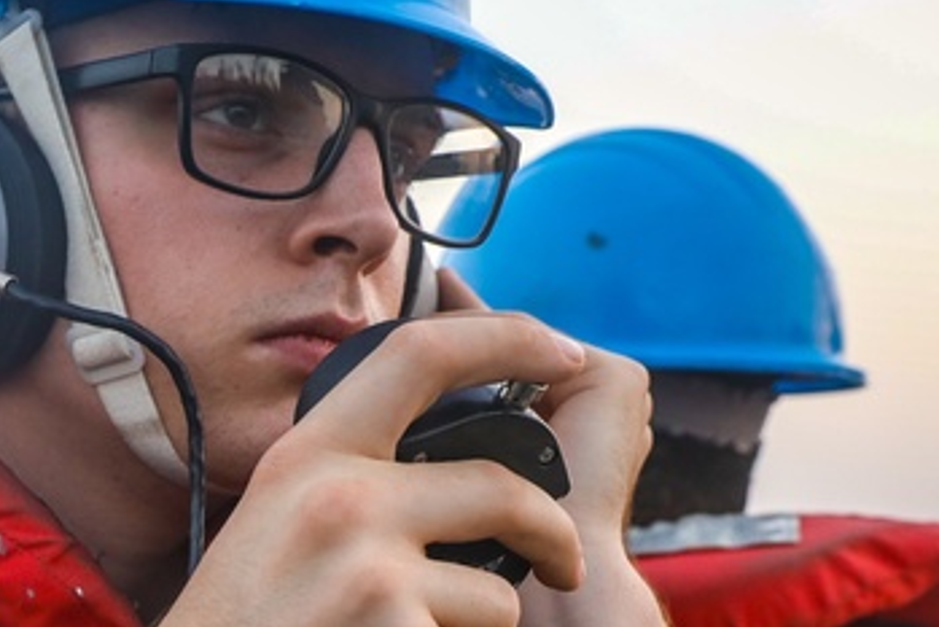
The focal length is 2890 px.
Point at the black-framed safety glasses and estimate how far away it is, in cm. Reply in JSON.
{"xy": [313, 133], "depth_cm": 106.1}
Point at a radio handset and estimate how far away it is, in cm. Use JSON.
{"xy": [461, 439], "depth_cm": 90.1}
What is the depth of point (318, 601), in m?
0.86
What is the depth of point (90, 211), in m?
1.04
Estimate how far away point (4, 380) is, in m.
1.07
